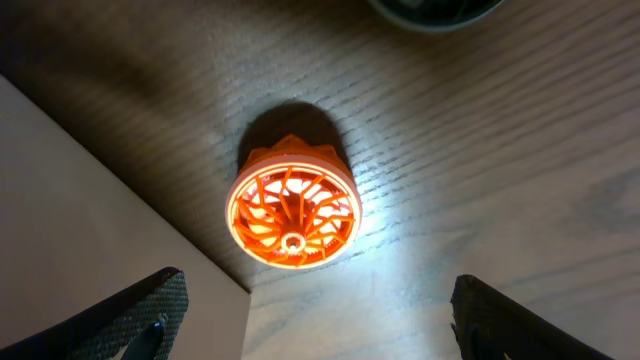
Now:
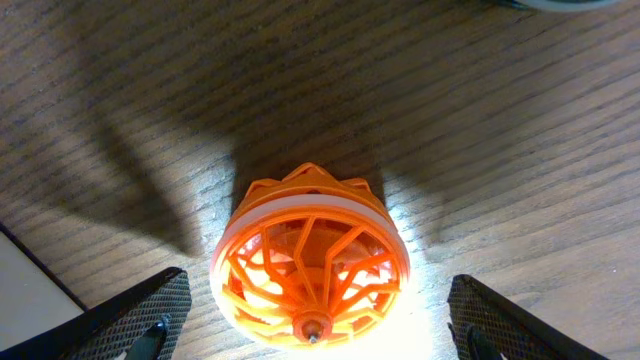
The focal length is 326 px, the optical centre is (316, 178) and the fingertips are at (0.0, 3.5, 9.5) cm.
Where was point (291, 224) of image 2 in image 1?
[277, 176]
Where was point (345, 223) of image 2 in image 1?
[312, 173]
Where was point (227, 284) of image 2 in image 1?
[237, 218]
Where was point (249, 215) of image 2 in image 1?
[249, 171]
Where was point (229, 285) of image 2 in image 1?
[238, 219]
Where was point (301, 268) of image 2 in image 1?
[285, 205]
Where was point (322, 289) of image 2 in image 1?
[299, 218]
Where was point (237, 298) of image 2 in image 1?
[243, 227]
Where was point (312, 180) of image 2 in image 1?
[291, 146]
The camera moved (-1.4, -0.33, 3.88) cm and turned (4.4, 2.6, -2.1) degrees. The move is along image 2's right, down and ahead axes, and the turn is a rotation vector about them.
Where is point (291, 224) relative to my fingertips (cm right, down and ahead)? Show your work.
Same point in image 1: (277, 176)
Lens distortion: small
Corrected for the turn = (277, 176) rotated by (-4.4, -2.6, 2.1) degrees = (261, 199)
Disparity in x = 261 − 291 = -30 px
Pixels from centre = 261 − 316 = -55 px
Depth = (focal length × move right − pixels from centre × move ahead) ÷ disparity = (326 × (-1.4) − (-55) × 3.88) ÷ (-30) = (-456.4 − (-213.4)) ÷ (-30) = -243 ÷ (-30) = 8.1 cm
Right of the camera = (x − centre x) × depth ÷ focal length = (291 − 316) × 8.1 ÷ 326 = -0.6 cm
Down from the camera = (y − centre y) × depth ÷ focal length = (224 − 178) × 8.1 ÷ 326 = 1.1 cm
Offset = (right, down, depth) − fingertips = (-0.6, 1.1, 8.1) − (0.0, 3.5, 9.5) = (-0.6, -2.4, -1.4) cm
Would the fingertips close on that exact spot? no
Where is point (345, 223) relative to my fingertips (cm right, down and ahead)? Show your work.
Same point in image 1: (312, 173)
Lens distortion: small
Corrected for the turn = (312, 173) rotated by (-4.4, -2.6, 2.1) degrees = (297, 198)
Disparity in x = 297 − 345 = -48 px
Pixels from centre = 297 − 316 = -19 px
Depth = (focal length × move right − pixels from centre × move ahead) ÷ disparity = (326 × (-1.4) − (-19) × 3.88) ÷ (-48) = (-456.4 − (-73.72)) ÷ (-48) = -382.68 ÷ (-48) = 8.0 cm
Right of the camera = (x − centre x) × depth ÷ focal length = (345 − 316) × 8.0 ÷ 326 = 0.7 cm
Down from the camera = (y − centre y) × depth ÷ focal length = (223 − 178) × 8.0 ÷ 326 = 1.1 cm
Offset = (right, down, depth) − fingertips = (0.7, 1.1, 8.0) − (0.0, 3.5, 9.5) = (0.7, -2.4, -1.5) cm
Would the fingertips close on that exact spot? no
